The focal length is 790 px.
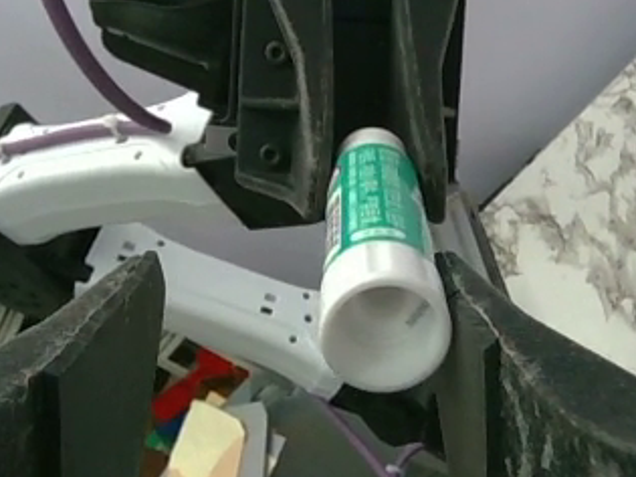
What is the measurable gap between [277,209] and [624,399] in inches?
12.22

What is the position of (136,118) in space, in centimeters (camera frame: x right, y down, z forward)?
(-9.2, -6.1, 39.7)

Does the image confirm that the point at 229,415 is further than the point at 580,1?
Yes

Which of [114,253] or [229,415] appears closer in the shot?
[114,253]

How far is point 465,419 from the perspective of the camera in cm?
10.7

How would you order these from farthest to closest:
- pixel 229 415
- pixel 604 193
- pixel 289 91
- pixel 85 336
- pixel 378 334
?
pixel 229 415 → pixel 604 193 → pixel 289 91 → pixel 378 334 → pixel 85 336

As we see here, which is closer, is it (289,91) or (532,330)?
(532,330)

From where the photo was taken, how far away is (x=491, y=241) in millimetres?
762

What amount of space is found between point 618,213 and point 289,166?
0.478 m

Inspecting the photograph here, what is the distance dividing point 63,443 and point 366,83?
0.443 feet

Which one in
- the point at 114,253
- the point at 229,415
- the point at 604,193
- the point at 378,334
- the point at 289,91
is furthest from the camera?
the point at 229,415

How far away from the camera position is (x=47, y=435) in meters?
0.089

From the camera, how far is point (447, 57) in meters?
0.234

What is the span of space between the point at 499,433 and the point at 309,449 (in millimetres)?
780

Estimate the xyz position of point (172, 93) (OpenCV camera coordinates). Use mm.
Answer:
(-143, -143, 771)

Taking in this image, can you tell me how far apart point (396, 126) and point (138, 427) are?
98 mm

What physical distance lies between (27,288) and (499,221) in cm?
44.3

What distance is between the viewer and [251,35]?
0.234 m

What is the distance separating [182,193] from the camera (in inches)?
16.20

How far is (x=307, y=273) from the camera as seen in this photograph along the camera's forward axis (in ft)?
2.976

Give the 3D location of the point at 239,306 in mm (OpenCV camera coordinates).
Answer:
(-54, 45, 548)

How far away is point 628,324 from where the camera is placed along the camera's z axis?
1.869 ft

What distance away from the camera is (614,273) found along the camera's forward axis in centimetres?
60.4
